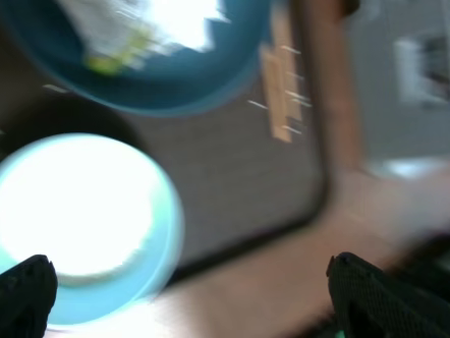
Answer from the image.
(1) how far till the fingertips are even with the round dark blue dish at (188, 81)
Use centimeters.
Solution: 17.9 cm
